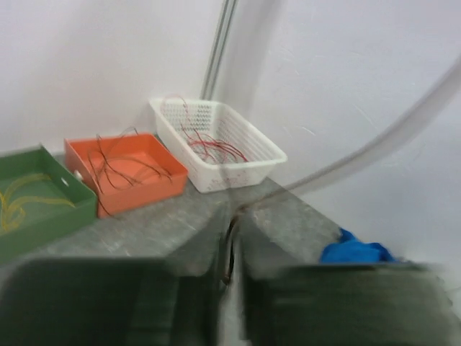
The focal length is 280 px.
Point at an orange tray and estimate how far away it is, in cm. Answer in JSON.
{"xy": [128, 153], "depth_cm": 69.9}
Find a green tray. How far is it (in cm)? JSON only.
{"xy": [47, 221], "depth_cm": 41.9}
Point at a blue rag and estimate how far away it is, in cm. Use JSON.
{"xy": [349, 250], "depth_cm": 58.4}
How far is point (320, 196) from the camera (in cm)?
78.4
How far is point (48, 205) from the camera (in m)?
0.504
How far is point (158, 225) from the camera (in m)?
0.546
